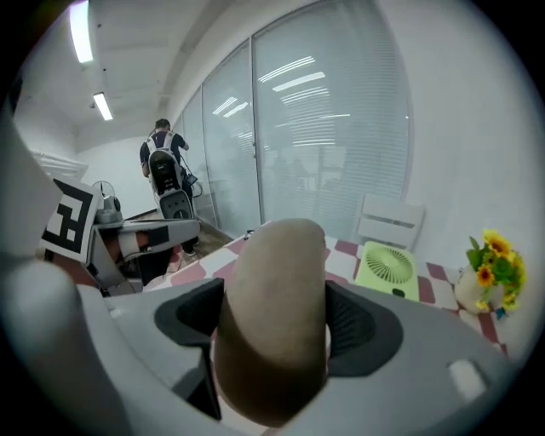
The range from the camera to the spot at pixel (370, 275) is 8.0 in.
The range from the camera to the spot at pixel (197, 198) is 95.3 in.
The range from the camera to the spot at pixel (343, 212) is 30.1 in.
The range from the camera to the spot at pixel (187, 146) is 51.5 in.
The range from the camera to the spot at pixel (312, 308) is 2.5 in.
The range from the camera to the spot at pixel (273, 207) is 45.3 in.
